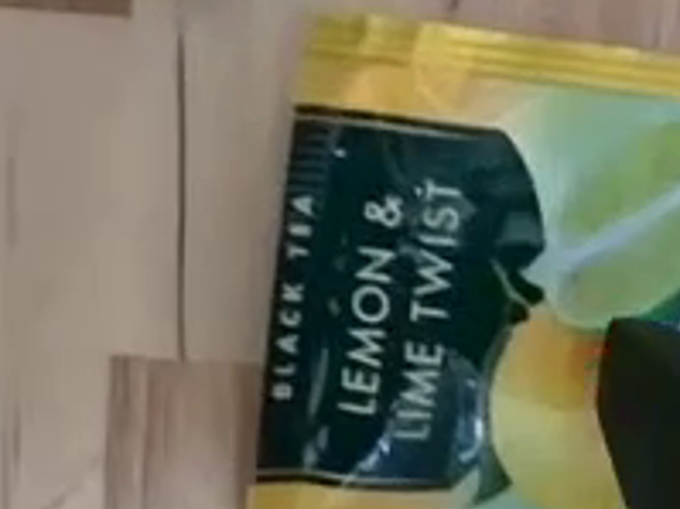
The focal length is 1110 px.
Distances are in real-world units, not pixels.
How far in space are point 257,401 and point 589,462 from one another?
0.04m

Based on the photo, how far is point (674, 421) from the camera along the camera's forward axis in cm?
9.8

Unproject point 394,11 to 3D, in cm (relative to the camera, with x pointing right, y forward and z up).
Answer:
(0.6, 13.1, 2.9)

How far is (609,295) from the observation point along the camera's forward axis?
13.6cm

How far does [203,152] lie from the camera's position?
5.10 inches

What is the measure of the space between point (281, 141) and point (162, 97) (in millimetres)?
15

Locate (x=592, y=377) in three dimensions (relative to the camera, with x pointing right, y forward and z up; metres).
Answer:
(0.029, 0.137, -0.014)

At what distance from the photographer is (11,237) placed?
0.13 metres

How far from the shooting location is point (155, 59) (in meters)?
0.13

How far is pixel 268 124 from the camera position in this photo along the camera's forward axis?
0.13m

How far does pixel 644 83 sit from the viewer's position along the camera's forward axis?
134 millimetres

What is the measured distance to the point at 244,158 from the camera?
0.13 m

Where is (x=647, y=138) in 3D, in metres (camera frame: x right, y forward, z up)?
(0.036, 0.135, 0.014)

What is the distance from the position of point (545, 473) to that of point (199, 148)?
0.186ft

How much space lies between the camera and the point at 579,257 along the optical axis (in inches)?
5.31

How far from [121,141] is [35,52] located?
1.4 cm

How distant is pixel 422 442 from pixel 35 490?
47 mm
